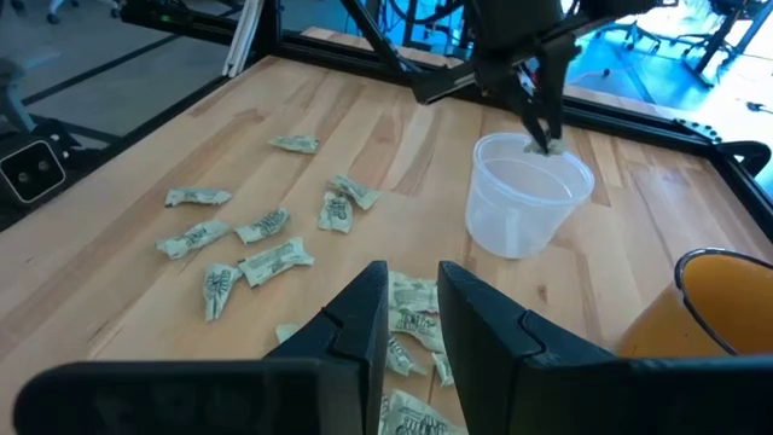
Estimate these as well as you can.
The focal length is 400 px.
Q: If the translucent cup and the amber mug were both pushed rightward across the camera's view, which of the amber mug or the translucent cup would be in the lead?
(a) the translucent cup
(b) the amber mug
A: (b)
Q: From the wrist camera's view, which side of the amber mug faces away from the gripper: left or right?
(a) left
(b) right
A: (b)
Q: A hand reaching in from which edge of the photo is more likely to knock the translucent cup, right or left?
(a) left
(b) right
A: (b)
Q: With y measured downward from the top of the image, whose center has the lower y number, the translucent cup or the amber mug?
(a) the translucent cup
(b) the amber mug
A: (a)
Q: In pixel coordinates with the origin at the top-left and y increasing downward, which has the smaller y value: the amber mug or the translucent cup?
(a) the amber mug
(b) the translucent cup
A: (b)
